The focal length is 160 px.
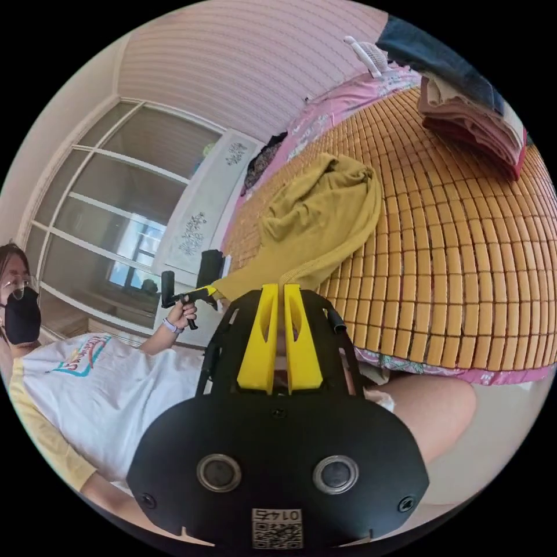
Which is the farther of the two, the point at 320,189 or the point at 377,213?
the point at 320,189

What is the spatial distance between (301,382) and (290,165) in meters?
0.97

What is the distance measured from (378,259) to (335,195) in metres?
0.18

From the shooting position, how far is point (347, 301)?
0.953 ft

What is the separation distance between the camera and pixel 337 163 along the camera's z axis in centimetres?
37.0

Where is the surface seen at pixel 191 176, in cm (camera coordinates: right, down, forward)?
(-96.1, -118.0, 139.9)

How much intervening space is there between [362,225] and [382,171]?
0.544 feet

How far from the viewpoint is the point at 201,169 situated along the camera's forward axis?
134.1 cm

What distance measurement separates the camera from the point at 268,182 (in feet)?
3.11

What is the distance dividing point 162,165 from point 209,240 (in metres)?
1.12

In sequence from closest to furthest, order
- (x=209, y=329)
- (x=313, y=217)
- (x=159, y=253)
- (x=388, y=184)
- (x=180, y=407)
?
(x=180, y=407) < (x=388, y=184) < (x=313, y=217) < (x=159, y=253) < (x=209, y=329)

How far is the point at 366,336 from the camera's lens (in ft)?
0.79

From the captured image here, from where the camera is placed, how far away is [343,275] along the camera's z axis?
31.6 centimetres

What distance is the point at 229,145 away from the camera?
1445 millimetres

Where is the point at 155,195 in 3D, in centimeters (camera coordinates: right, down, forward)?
(-129.5, -93.9, 126.6)

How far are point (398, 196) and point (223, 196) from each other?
1628 millimetres

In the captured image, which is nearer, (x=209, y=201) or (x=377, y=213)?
(x=377, y=213)

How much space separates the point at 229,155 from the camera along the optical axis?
1.46m

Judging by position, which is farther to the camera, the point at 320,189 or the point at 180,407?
the point at 320,189

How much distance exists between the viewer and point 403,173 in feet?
0.76

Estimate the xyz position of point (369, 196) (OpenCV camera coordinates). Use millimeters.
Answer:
(191, -187, 285)

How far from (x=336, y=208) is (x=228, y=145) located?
77.22 inches

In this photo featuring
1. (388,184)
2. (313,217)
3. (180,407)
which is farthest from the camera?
(313,217)
